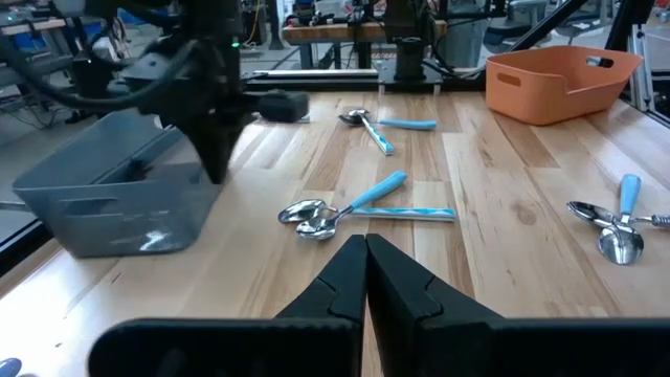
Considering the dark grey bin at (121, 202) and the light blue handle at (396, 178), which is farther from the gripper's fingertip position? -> The light blue handle.
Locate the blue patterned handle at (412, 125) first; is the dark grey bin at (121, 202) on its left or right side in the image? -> Left.
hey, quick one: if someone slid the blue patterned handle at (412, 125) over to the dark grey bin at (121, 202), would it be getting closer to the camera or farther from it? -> Closer.
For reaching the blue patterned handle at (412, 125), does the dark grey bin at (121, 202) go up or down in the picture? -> Up.
